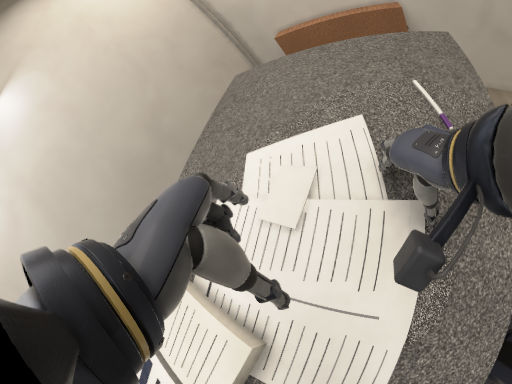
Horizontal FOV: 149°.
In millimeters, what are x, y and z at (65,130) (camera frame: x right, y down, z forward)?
(-905, -292, 584)

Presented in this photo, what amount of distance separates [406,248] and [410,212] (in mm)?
211

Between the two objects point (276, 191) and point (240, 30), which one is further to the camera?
point (240, 30)

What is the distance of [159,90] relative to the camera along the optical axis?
0.94 metres

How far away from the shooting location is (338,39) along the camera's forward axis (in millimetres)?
936

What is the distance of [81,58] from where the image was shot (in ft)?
1.79

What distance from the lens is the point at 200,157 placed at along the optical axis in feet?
2.24

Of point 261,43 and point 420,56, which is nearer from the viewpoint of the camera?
point 420,56

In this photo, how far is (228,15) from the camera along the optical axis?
107.6 centimetres

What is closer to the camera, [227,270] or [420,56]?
[227,270]

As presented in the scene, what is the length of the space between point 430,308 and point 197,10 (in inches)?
72.98

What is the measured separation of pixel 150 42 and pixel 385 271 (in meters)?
1.43

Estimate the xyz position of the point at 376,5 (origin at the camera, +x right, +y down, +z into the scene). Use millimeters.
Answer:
(728, -1126, 631)

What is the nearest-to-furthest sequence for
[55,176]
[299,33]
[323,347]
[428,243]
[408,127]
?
[428,243]
[323,347]
[408,127]
[55,176]
[299,33]

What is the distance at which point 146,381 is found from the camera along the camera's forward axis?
0.32 meters

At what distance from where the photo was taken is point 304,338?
0.24 m

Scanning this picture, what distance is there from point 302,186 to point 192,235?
0.30 m

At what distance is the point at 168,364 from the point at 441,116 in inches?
32.74

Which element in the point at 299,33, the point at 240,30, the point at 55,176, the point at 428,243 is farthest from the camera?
the point at 240,30

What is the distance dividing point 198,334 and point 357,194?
0.40 metres

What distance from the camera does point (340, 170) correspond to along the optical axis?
339mm

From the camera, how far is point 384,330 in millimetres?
183

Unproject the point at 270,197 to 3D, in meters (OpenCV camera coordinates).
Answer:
(0.030, 0.011, 0.402)
